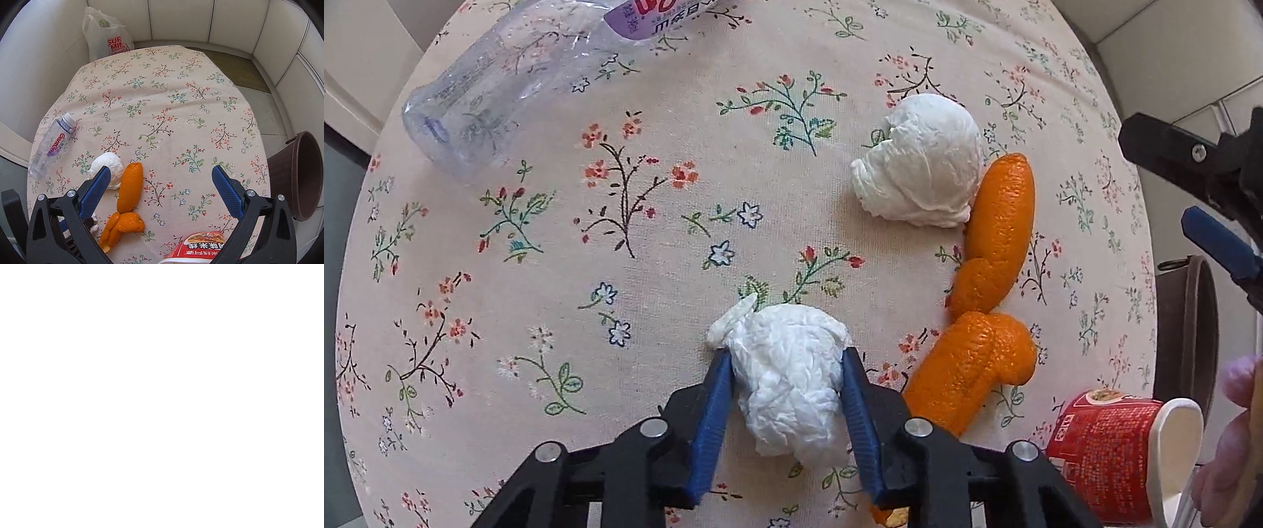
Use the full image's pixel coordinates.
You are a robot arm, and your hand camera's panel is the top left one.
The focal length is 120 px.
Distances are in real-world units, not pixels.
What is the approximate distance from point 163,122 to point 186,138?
0.05 metres

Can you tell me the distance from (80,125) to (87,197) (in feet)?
0.75

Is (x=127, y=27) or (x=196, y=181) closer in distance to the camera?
(x=196, y=181)

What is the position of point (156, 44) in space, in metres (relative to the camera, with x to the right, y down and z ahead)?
(-0.040, -0.650, 0.758)

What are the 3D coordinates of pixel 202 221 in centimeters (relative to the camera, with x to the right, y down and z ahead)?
(6.3, 14.0, 15.4)

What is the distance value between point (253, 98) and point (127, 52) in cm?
69.5

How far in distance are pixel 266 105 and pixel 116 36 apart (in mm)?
984

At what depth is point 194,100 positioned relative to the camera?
0.804ft

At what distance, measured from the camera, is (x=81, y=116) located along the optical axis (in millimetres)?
249

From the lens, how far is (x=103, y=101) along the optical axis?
0.26 metres

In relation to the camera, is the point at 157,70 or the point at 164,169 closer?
the point at 164,169

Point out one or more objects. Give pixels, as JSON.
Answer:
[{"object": "red instant-noodle cup", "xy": [200, 249]}]

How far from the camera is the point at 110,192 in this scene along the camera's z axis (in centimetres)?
18.0

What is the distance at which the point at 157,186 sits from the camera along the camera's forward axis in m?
0.18

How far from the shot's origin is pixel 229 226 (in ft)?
0.47

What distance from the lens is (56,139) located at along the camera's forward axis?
0.18 metres

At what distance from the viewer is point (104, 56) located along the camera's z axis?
591 millimetres

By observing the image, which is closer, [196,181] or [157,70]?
[196,181]
